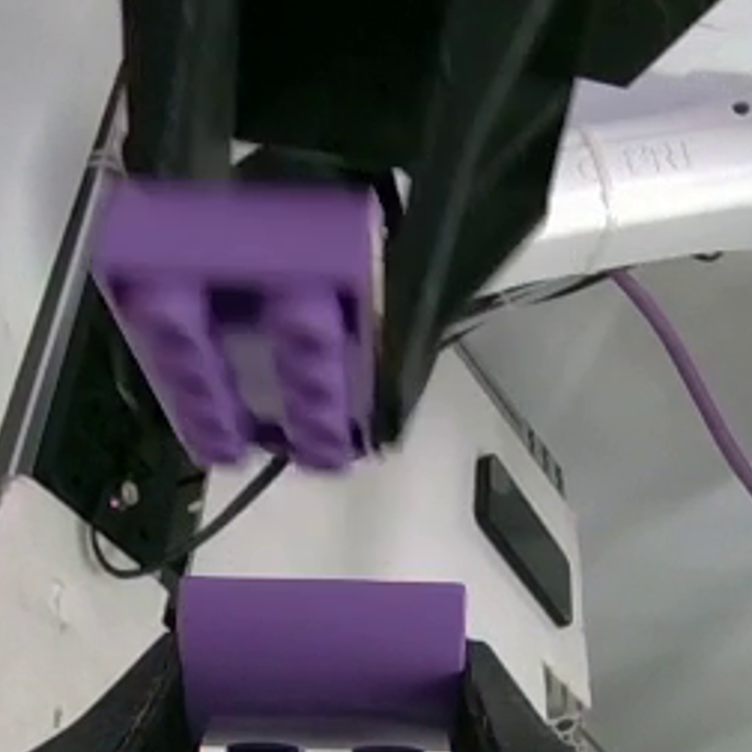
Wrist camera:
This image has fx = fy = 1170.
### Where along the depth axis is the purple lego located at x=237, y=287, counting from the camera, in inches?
5.0 inches.

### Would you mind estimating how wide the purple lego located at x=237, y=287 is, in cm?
2.9 centimetres.

